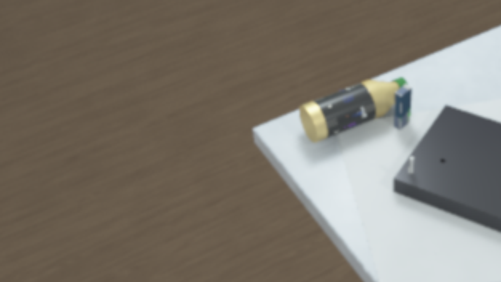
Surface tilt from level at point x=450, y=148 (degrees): 0
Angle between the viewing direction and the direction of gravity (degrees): 48
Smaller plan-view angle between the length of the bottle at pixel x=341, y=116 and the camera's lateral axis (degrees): 24
